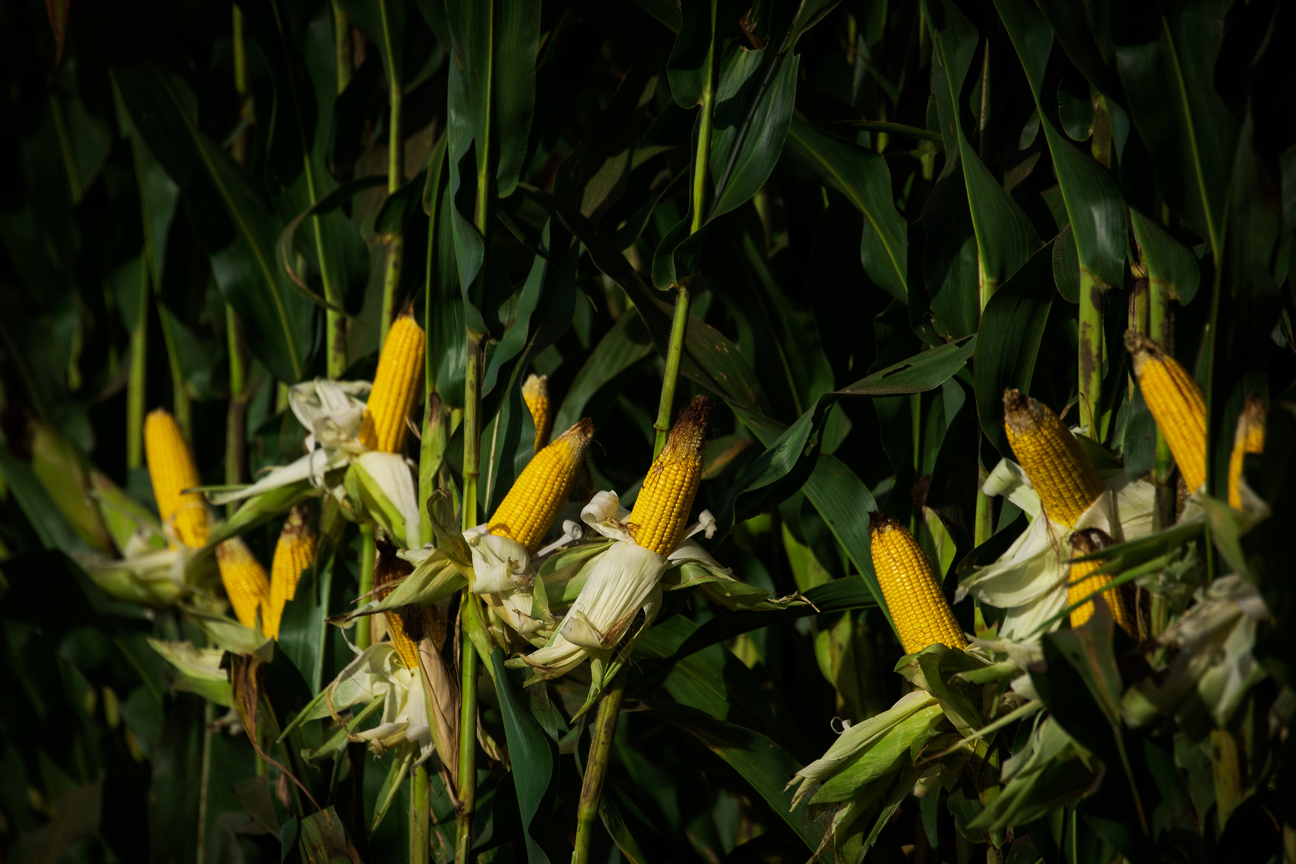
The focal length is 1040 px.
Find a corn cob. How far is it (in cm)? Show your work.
Location: (1173, 406)
Edge pixels: (1131, 330), (1204, 482)
Size in the image = √((1204 − 1131)² + (482 − 330)²) = 169 px
Physical size ≈ 15.0 cm
Distance = focal length × physical size ÷ size in the image = 1040 × 15.0 ÷ 169 = 92.3 cm
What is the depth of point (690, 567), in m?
1.068
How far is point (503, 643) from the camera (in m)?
1.136
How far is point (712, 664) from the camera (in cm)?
132.6
